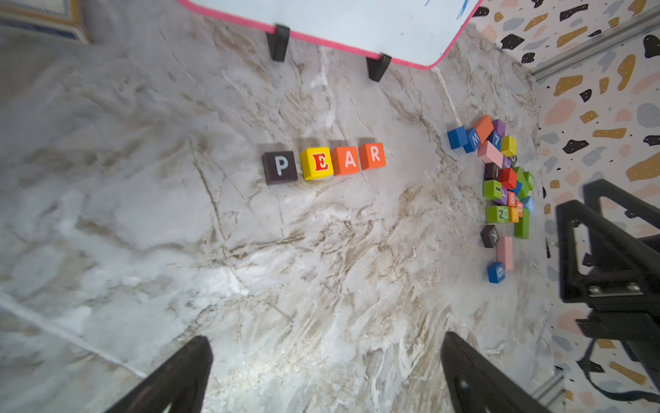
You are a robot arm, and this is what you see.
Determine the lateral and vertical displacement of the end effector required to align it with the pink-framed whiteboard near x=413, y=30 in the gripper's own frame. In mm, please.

right 107 millimetres; up 148 millimetres

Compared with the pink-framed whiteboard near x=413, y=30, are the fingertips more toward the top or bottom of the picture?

bottom

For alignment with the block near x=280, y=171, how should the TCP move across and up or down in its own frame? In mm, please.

left 45 millimetres; up 20 millimetres

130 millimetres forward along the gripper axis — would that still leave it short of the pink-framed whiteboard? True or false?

true

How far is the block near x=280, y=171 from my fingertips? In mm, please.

168 millimetres

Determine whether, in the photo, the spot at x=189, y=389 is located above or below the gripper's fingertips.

below

